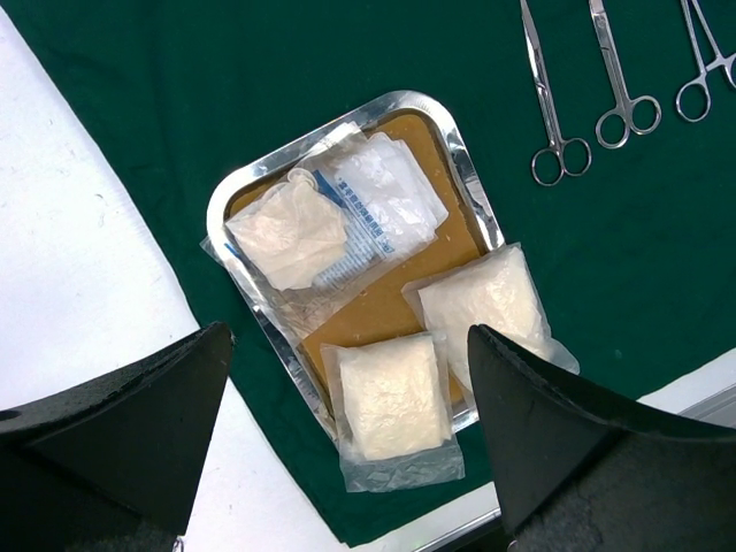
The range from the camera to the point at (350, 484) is 364 mm.
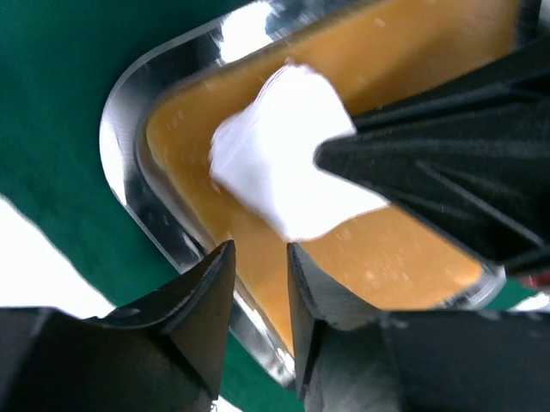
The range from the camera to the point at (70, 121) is 108 mm.
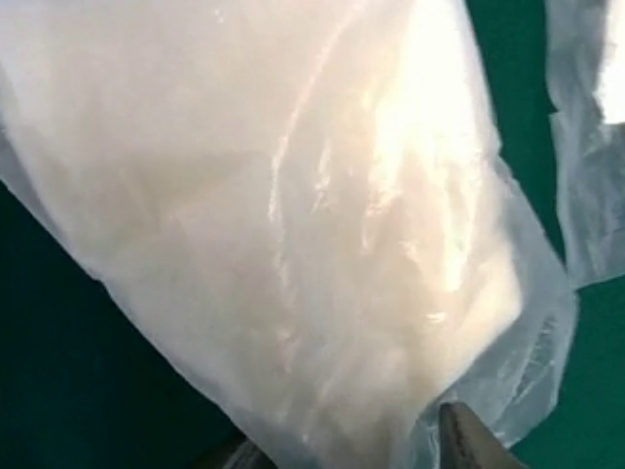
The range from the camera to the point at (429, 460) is 140 mm.
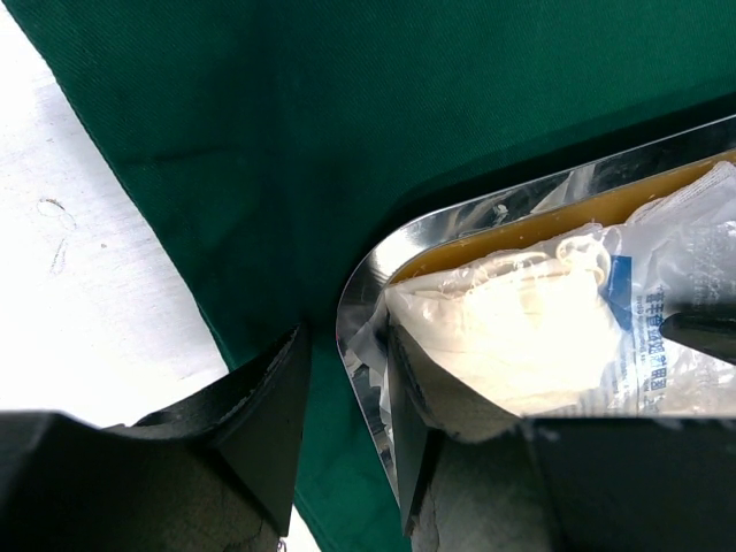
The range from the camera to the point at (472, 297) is 136 mm.
